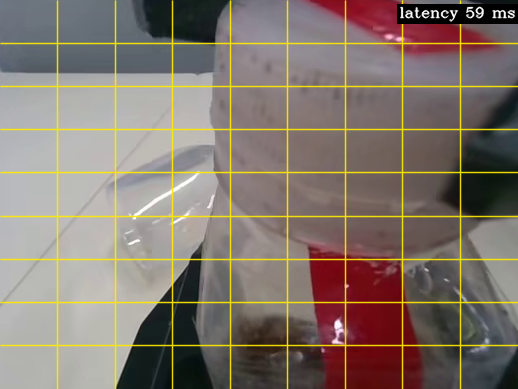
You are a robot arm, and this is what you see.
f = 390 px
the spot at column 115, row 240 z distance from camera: 288 millimeters
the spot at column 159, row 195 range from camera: 248 millimeters
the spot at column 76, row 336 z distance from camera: 221 millimeters
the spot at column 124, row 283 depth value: 253 millimeters
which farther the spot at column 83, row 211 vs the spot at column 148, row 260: The spot at column 83, row 211
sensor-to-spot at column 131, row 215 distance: 243 millimeters
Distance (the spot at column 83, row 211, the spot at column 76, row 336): 126 millimeters
